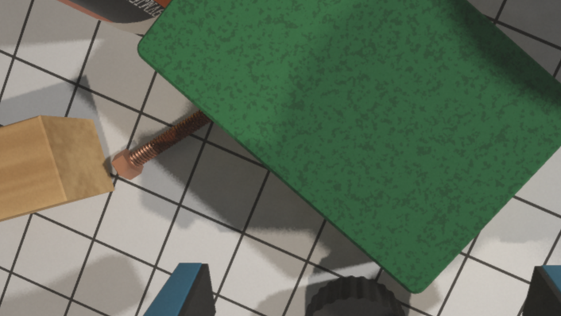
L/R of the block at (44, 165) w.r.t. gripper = Left
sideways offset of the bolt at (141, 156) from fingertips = Left 81 mm
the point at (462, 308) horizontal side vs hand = Right
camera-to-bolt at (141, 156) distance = 150 mm
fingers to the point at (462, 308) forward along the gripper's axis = 23 mm
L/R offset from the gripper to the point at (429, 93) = Right 15 mm
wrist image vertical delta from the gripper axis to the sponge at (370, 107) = Up 52 mm
